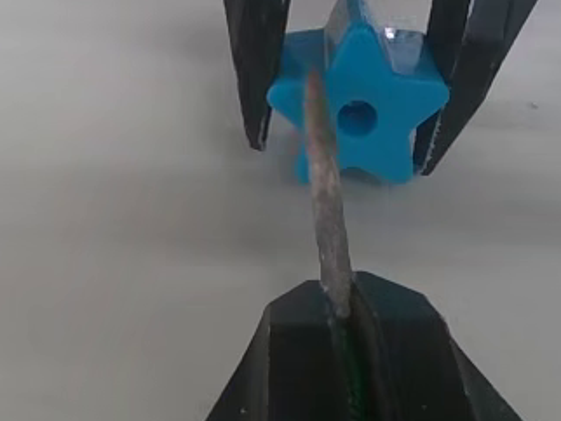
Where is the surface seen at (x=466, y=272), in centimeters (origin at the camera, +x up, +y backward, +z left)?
(-1.1, -12.6, -3.4)

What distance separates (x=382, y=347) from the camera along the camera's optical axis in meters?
0.071

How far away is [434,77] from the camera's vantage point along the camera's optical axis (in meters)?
0.126

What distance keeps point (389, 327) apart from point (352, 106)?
66 mm

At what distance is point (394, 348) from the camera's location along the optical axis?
7.1 cm

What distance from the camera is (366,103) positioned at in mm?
129

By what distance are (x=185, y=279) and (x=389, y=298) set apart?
45 millimetres

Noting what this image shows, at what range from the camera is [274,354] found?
7.0cm

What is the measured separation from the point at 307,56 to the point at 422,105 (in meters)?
0.023

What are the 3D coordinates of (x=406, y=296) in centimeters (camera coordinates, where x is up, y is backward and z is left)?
(-1.1, -8.4, -1.5)

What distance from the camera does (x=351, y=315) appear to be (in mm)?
83

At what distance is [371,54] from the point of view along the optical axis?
0.123 m

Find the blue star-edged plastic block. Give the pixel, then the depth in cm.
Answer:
(359, 112), 13.2 cm

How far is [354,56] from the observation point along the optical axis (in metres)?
0.123
